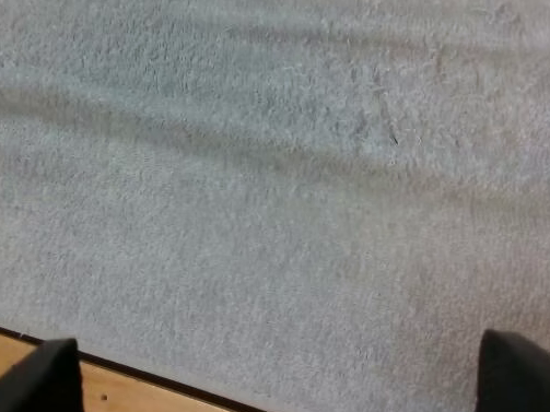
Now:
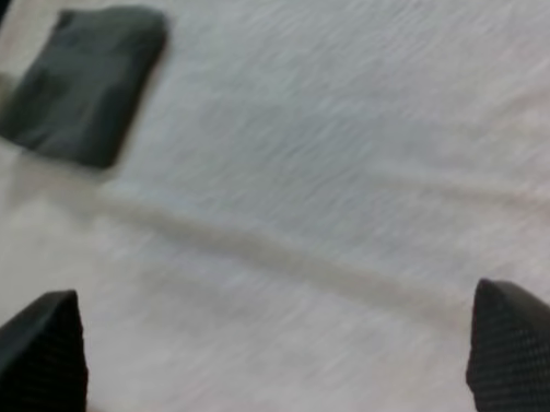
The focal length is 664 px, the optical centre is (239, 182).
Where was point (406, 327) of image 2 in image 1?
[218, 171]
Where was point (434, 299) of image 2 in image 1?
[244, 142]
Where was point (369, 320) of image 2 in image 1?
[181, 169]
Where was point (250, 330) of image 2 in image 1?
[61, 193]
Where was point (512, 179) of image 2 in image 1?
[314, 14]
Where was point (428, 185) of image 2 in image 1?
[234, 26]
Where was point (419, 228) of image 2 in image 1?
[227, 72]
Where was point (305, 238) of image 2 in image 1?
[112, 92]
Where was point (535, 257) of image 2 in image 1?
[336, 90]
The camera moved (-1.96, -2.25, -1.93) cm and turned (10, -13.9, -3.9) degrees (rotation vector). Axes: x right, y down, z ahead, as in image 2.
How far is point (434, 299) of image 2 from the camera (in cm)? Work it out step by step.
In image 1: (244, 142)
Lens distortion: small
Without the rotation = (244, 142) rotated by (-10, 13.9, 3.9) degrees = (408, 265)
Shift in y = 265 - 299 = -34 px
Pixels from centre = 265 - 182 = 83 px
Depth = (focal length * move down - pixels from centre * move ahead) / shift = (664 * (-2.25) - 83 * (-1.93)) / (-34) = (-1494 - (-160.19)) / (-34) = -1333.81 / (-34) = 39.2 cm
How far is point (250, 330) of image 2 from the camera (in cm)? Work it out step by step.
In image 1: (61, 193)
Lens distortion: small
Without the rotation = (61, 193) rotated by (-10, 13.9, 3.9) degrees = (221, 302)
Shift in x = 221 - 250 = -29 px
Pixels from centre = 221 - 239 = -18 px
Depth = (focal length * move right - pixels from centre * move ahead) / shift = (664 * (-1.96) - (-18) * (-1.93)) / (-29) = (-1301.44 - 34.74) / (-29) = -1336.18 / (-29) = 46.1 cm
